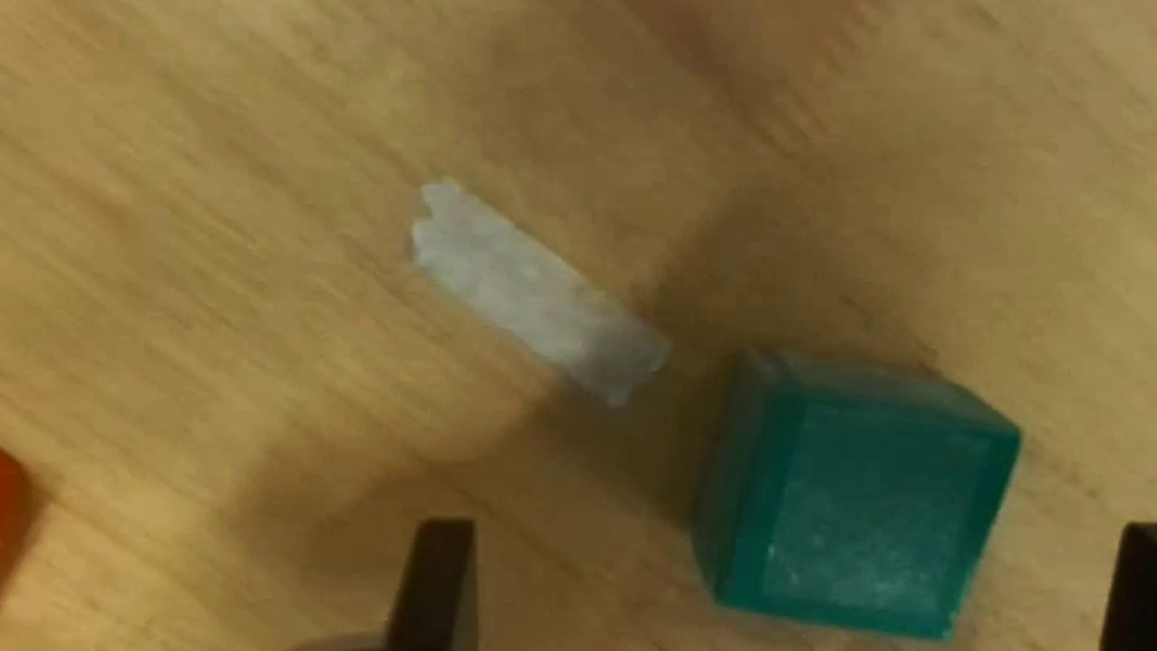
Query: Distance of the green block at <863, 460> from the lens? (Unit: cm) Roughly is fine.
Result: 15cm
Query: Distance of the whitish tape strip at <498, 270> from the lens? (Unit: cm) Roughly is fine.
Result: 16cm
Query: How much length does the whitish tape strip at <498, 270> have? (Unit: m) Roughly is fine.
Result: 0.04m
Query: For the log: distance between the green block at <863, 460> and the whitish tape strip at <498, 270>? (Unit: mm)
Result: 56mm
